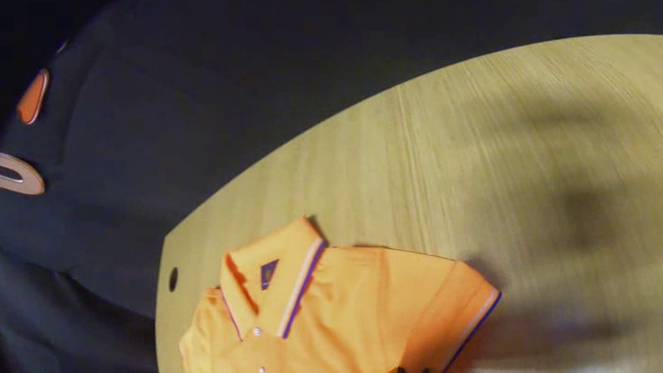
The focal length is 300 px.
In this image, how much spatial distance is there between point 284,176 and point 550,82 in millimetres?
306

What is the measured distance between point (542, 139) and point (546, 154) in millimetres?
16

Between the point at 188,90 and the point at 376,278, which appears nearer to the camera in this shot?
the point at 376,278

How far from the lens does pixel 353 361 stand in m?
0.173

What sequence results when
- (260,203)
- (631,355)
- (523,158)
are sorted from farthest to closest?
(260,203) → (523,158) → (631,355)

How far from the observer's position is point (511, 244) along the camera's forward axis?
0.152m

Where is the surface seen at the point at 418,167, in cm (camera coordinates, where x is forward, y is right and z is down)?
(23.2, 7.0, -1.9)

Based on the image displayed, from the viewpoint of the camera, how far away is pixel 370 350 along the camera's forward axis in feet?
0.561

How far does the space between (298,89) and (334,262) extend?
21.2 centimetres

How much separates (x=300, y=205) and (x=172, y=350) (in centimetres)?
41.2

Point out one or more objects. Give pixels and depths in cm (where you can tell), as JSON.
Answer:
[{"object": "shirt", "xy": [315, 324], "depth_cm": 21.1}, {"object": "sleeve", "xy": [457, 315]}]

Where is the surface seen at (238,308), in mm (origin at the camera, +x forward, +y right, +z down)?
(288, -111, 143)

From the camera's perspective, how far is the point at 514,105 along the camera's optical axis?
0.669 ft

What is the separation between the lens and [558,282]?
0.397 ft

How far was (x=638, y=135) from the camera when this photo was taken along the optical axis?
12.0 cm

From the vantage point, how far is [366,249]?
0.217 metres

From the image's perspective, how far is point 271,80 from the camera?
0.962 feet

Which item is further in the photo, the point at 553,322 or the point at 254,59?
the point at 254,59
